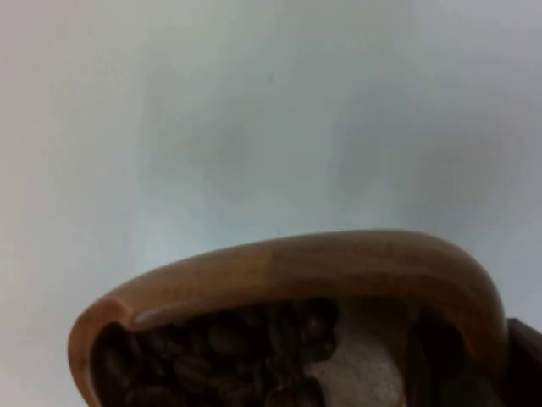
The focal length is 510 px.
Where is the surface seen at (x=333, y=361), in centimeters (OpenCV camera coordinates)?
(1.6, 3.7, 13.3)

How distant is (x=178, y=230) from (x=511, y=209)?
0.454ft

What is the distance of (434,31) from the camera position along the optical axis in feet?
0.663

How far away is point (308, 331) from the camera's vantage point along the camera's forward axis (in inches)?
5.01

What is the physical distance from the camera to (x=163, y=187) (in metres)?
0.215

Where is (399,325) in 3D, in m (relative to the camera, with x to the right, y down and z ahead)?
(0.031, 0.026, 0.125)

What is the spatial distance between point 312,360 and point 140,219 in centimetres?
11.3

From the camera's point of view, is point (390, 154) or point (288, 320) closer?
point (288, 320)

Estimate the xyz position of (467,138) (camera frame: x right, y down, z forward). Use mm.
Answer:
(80, -32, 209)

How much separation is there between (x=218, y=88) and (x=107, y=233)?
0.250 feet

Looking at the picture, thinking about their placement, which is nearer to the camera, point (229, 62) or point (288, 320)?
point (288, 320)

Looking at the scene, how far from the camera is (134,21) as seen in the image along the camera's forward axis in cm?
20.3

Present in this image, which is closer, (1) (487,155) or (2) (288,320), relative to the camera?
(2) (288,320)

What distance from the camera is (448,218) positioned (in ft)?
0.707

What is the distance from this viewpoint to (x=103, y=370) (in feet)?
0.421

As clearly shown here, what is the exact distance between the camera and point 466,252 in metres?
0.201

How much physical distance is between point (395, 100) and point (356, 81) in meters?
0.017

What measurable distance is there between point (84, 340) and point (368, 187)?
0.422 feet

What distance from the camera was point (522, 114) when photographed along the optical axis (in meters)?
0.207

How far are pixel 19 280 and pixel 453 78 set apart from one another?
198 millimetres

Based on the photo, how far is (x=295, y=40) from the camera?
0.203 m
